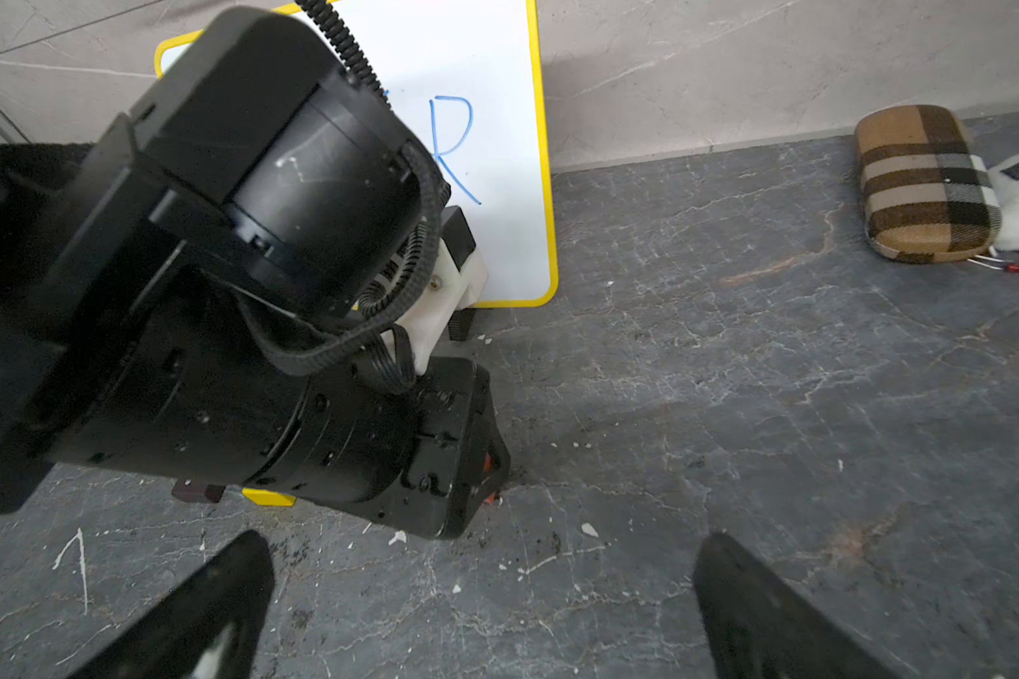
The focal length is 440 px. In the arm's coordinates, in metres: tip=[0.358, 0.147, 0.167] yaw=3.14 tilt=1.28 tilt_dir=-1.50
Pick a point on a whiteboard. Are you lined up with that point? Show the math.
Whiteboard: at (445, 19)
Where the gripper would land if it went straight down: (571, 677)
Offset right in the picture: about -0.022 m
Offset up in the picture: about 0.271 m
Picture right, in the arm's axes = (cos(yaw), sin(yaw)) = (cos(3.14), sin(3.14)) = (-1.000, 0.002)
Picture up, in the arm's axes = (-sin(yaw), cos(yaw)) = (-0.002, -1.000)
Move = offset right * picture right + offset up * picture up = -0.022 * (-1.000, 0.002) + 0.271 * (-0.002, -1.000) = (0.021, -0.271) m
Target = tip + move = (0.358, 0.147) + (0.021, -0.271) = (0.379, -0.124) m
Length of the move = sqrt(0.021^2 + (-0.271)^2) = 0.272 m
Lined up (within 0.02 m)? 0.272 >= 0.02, so no
